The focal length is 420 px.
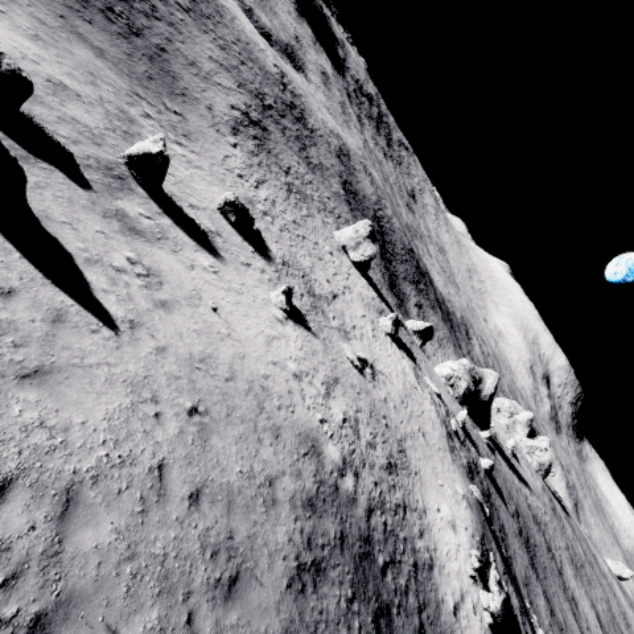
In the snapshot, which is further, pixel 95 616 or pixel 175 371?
pixel 175 371

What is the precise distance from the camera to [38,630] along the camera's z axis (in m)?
5.18

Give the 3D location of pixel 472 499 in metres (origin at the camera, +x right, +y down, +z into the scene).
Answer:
(10.56, 12.66, 29.96)

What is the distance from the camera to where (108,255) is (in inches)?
496

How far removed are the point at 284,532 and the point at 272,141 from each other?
51150 millimetres

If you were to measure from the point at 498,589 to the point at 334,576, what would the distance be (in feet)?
47.8

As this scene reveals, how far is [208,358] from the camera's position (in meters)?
13.3

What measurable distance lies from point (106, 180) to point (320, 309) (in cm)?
1835

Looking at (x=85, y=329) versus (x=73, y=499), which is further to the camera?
(x=85, y=329)

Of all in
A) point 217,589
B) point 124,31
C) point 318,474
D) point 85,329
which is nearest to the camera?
point 217,589

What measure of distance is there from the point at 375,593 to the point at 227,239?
1948 centimetres

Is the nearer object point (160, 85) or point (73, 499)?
point (73, 499)

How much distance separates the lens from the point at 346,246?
179 feet

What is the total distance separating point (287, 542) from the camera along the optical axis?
434 inches

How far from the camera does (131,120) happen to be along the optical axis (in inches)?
1032

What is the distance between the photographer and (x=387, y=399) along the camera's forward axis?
29759 millimetres

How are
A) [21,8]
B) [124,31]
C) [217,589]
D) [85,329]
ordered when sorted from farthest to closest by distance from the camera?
[124,31]
[21,8]
[85,329]
[217,589]

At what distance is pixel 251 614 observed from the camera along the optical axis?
857 centimetres

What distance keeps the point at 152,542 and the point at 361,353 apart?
24620 mm

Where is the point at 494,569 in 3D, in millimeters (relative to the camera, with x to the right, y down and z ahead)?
(9469, 13680, 23418)

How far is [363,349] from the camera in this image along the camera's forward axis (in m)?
34.2

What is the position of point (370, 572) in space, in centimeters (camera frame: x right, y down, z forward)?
(177, 871, 1434)

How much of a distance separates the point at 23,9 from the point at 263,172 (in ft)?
83.7
